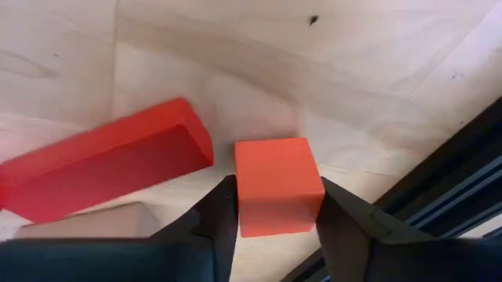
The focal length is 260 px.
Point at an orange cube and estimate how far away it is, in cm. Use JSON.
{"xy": [279, 184], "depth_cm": 9.0}
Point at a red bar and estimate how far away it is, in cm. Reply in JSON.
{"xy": [152, 147], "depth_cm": 8.4}
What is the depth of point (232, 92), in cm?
9.2
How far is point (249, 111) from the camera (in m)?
0.099
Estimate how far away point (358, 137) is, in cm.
12.2
